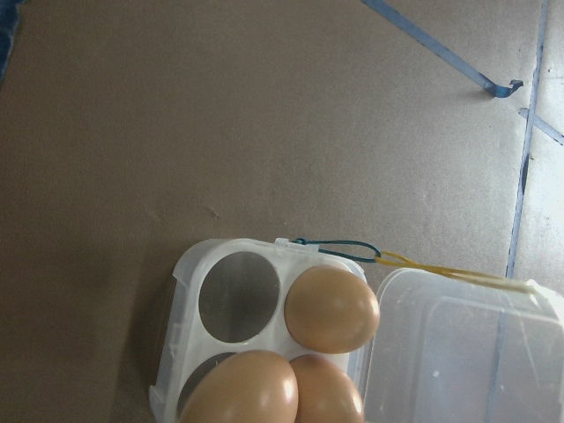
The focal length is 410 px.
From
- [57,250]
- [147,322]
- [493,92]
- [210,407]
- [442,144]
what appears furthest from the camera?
[493,92]

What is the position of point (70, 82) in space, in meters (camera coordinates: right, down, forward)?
(-0.093, -0.058, 0.180)

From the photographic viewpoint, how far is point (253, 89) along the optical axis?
0.753 ft

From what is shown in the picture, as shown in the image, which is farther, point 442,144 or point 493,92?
point 493,92

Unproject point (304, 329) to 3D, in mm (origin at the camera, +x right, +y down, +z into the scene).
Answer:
(11, 56, 198)

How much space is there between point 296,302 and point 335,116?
125 mm

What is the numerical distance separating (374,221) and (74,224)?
0.184 meters

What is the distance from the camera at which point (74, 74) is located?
181mm

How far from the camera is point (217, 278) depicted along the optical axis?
0.213 m

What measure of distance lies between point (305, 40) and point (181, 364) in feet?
0.632

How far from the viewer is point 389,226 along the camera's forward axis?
0.288m

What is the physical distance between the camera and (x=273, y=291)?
0.681 ft

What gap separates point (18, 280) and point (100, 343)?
4.5 cm

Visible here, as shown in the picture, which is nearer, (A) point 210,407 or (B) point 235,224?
(A) point 210,407

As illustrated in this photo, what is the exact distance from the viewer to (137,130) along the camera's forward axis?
0.196 m

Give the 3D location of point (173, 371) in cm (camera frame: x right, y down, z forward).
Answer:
(-4.7, 6.8, 17.6)

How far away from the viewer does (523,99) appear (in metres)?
0.382

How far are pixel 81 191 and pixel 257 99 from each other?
105 millimetres

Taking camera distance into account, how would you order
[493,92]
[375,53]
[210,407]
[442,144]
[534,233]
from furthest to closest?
[534,233] → [493,92] → [442,144] → [375,53] → [210,407]

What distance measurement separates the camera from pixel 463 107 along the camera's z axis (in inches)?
13.08

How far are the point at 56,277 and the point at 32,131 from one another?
63mm

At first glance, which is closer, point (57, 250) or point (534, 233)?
point (57, 250)

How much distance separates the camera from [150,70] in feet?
0.653
